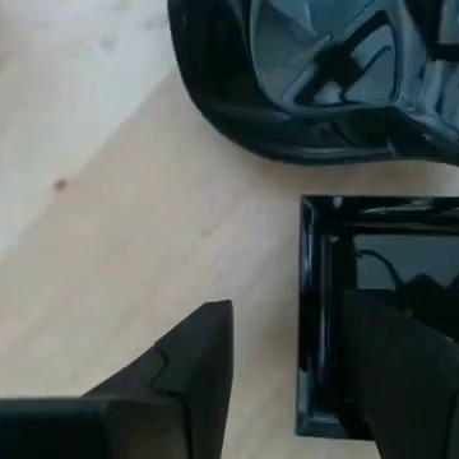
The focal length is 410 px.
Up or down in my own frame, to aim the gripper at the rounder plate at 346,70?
Go up.

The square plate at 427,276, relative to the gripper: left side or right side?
Confirmed: right.

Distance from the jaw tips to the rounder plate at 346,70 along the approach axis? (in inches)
0.8 inches along the approach axis.

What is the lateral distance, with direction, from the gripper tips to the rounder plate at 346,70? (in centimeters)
Maybe 1.6 centimeters right.

